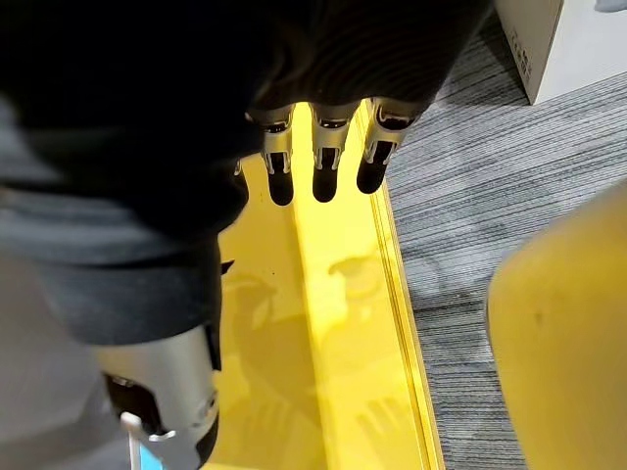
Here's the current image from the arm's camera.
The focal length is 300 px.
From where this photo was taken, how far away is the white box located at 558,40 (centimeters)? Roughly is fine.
37 cm
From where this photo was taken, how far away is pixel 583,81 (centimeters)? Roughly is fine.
45 cm
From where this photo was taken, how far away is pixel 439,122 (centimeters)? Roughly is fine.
57 cm
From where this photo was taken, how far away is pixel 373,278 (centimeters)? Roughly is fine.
41 cm
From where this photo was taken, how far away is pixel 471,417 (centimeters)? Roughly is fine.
51 cm
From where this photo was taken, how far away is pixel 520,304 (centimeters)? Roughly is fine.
17 cm
